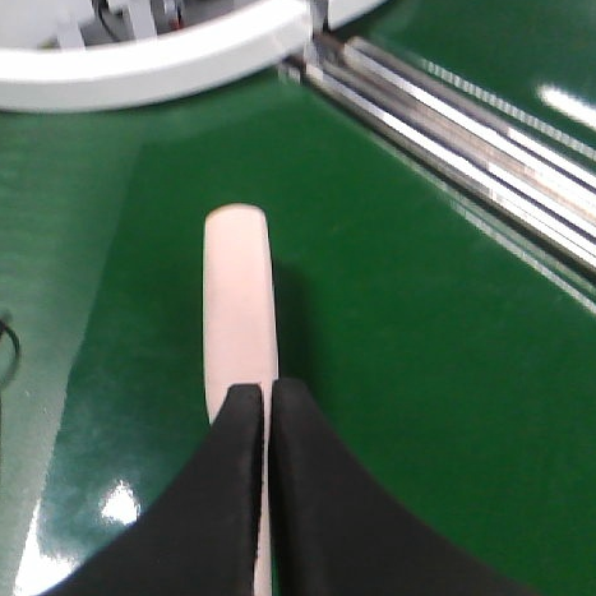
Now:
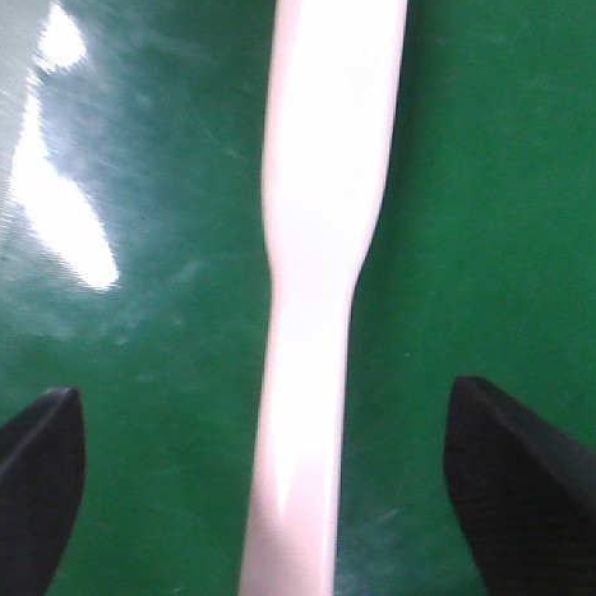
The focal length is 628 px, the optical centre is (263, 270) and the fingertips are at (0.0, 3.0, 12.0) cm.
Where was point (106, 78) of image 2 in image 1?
[113, 378]
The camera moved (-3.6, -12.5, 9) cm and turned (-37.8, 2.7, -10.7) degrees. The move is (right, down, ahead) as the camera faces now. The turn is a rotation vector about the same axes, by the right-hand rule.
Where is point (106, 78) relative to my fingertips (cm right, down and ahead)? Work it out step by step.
Match in image 1: (113, 378)
Lens distortion: small
With the camera's turn undone = (113, 378) rotated by (37.8, -2.7, 10.7) degrees = (82, -104)
Disparity in y = -104 - 78 = -182 px
Pixels from centre = -104 - 270 = -374 px
Depth = (focal length * move down - pixels from centre * move ahead) / disparity = (628 * (-12.5) - (-374) * 9) / (-182) = (-7850 - (-3366)) / (-182) = -4484 / (-182) = 24.6 cm
Right of the camera = (x - centre x) * depth / focal length = (106 - 263) * 24.6 / 628 = -6.2 cm
Down from the camera = (y - centre y) * depth / focal length = (78 - 270) * 24.6 / 628 = -7.5 cm
Offset = (right, down, depth) - fingertips = (-6.2, -7.5, 24.6) - (0.0, 3.0, 12.0) = (-6.2, -10.5, 12.6) cm
If I closed now, would that point be between the fingertips? no
